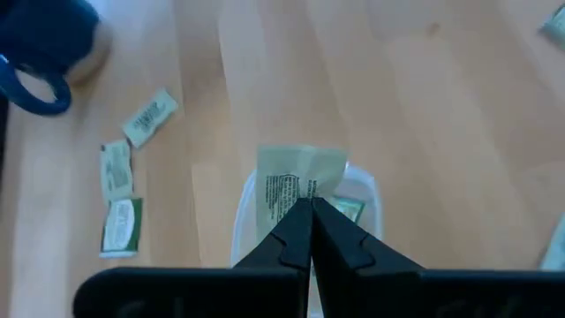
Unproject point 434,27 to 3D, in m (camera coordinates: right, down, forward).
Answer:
(0.121, -0.108, 0.228)

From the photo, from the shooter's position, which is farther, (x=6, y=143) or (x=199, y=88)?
(x=6, y=143)

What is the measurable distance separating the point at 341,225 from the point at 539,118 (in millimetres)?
196

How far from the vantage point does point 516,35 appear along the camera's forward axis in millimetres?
208

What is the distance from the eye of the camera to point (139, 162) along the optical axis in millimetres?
276

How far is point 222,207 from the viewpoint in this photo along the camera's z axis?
23.9cm

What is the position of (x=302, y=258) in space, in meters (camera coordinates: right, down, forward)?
(0.004, 0.021, 0.062)

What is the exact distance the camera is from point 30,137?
333 mm

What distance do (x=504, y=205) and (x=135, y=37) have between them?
1.270 feet

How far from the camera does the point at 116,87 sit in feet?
1.029

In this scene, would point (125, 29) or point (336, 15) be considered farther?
point (125, 29)

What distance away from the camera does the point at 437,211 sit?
0.192 meters

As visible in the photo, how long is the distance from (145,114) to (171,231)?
12.5 centimetres

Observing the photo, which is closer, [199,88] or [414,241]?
[414,241]

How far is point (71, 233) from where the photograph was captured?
27.7 centimetres

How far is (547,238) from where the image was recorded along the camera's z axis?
171 millimetres

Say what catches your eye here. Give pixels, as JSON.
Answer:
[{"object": "sachet", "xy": [298, 180]}]

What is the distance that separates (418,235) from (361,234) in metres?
0.140
